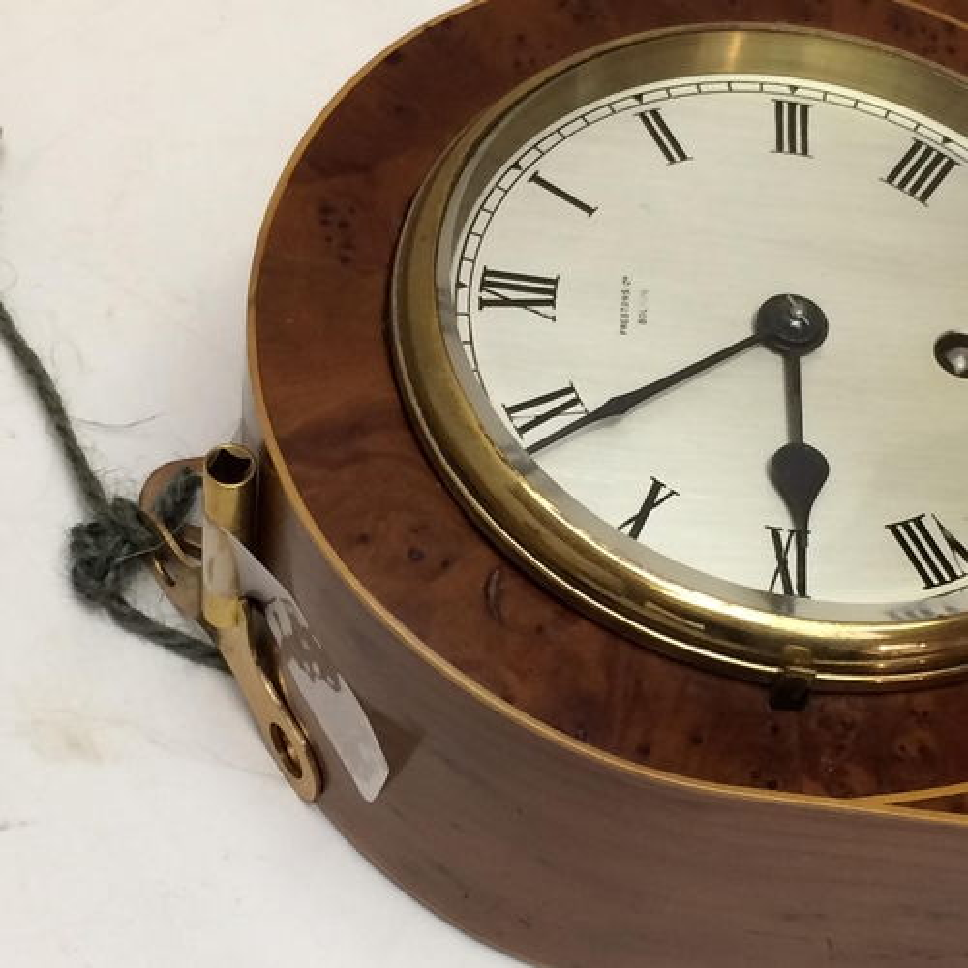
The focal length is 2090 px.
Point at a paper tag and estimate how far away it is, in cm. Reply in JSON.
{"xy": [316, 676], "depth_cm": 35.3}
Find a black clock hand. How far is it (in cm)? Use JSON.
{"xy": [796, 455], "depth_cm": 33.5}
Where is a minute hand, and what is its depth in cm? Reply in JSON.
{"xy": [647, 392], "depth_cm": 34.0}
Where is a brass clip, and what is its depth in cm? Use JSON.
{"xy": [227, 599], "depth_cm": 36.1}
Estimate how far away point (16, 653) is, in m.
0.386
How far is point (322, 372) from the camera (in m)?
0.336
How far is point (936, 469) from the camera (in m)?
0.339
